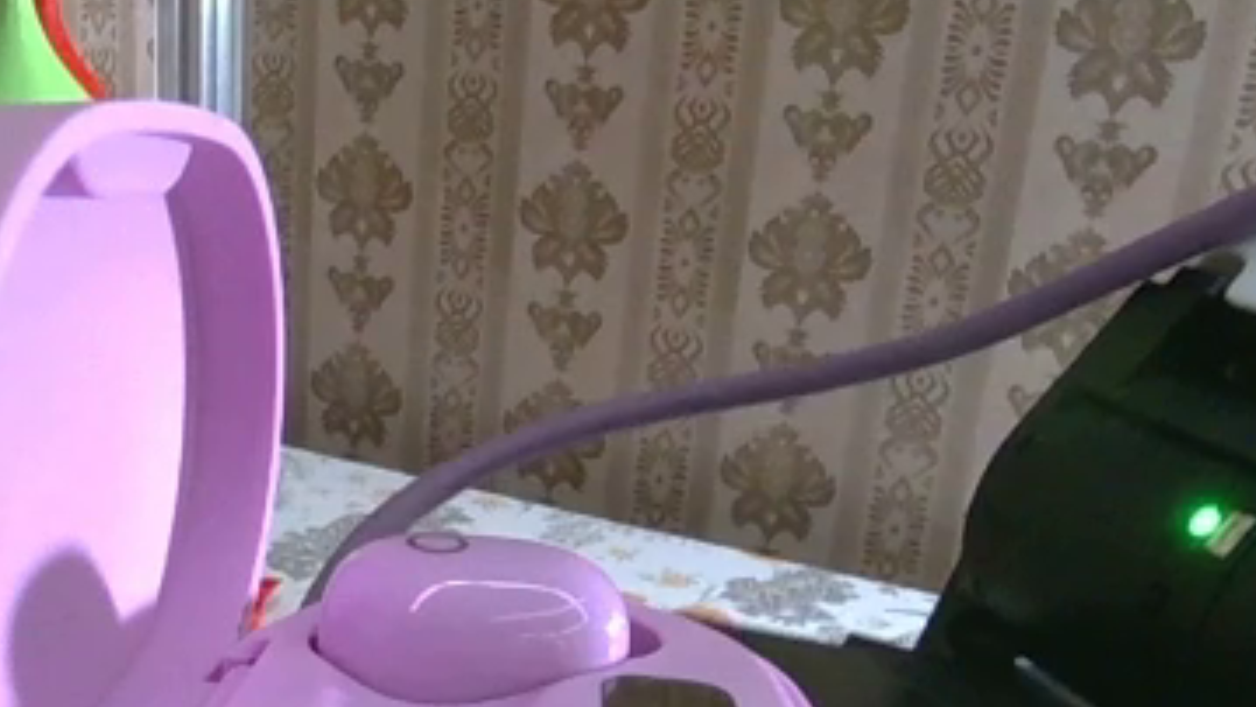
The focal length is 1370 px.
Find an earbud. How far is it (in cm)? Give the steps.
Position in the image: (435, 621)
Opposite edges: (320, 617), (628, 617)
Size in pixels = 628 - 320 = 308 px
Real size ≈ 2.1 cm
Distance = focal length × real size / size in pixels = 1370 × 2.1 / 308 = 9.3 cm
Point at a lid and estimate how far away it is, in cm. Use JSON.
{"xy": [29, 404], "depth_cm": 8.0}
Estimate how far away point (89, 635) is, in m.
0.090
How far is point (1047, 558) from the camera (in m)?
0.226
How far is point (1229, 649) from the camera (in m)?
0.195
